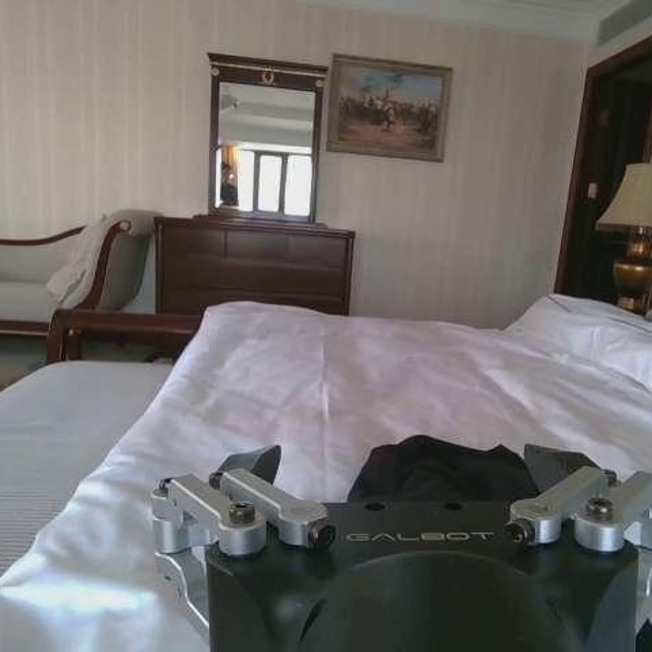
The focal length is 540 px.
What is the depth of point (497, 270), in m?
3.876
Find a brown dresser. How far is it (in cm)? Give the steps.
Position in the image: (213, 261)
Edge pixels: (156, 265), (350, 266)
Span in the image = √((350 − 156)² + (266 − 265)²) = 194 px
Actual span ≈ 113.1 cm
Distance = focal length × actual span ÷ span in the image = 540 × 113.1 ÷ 194 = 314.8 cm
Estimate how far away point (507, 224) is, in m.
3.818
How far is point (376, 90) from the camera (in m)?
3.496
